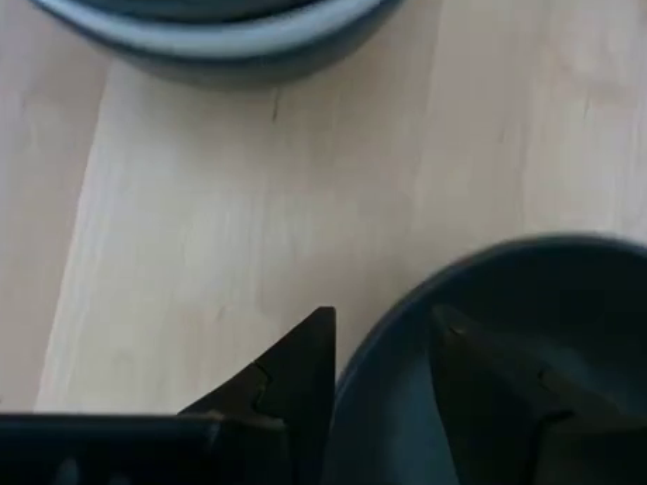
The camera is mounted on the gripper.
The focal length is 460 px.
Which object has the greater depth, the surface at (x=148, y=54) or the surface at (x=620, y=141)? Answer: Between the surface at (x=148, y=54) and the surface at (x=620, y=141), the one lying at greater depth is the surface at (x=620, y=141).
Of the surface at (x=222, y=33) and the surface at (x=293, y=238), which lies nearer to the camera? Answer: Between the surface at (x=222, y=33) and the surface at (x=293, y=238), the one closer to the camera is the surface at (x=222, y=33).
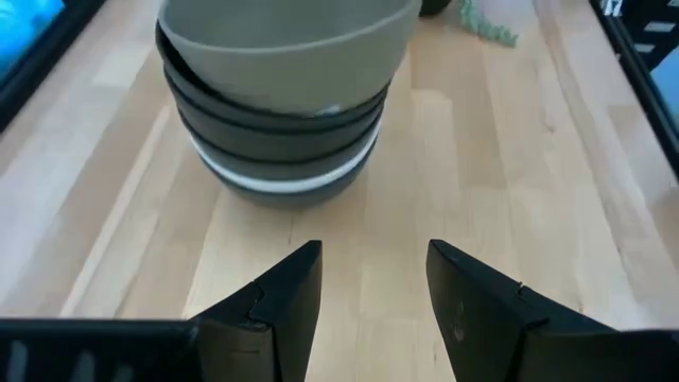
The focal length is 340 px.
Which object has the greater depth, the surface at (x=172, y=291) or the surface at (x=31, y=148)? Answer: Between the surface at (x=172, y=291) and the surface at (x=31, y=148), the one lying at greater depth is the surface at (x=31, y=148).
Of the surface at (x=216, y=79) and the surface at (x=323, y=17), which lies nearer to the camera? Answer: Between the surface at (x=216, y=79) and the surface at (x=323, y=17), the one closer to the camera is the surface at (x=216, y=79).
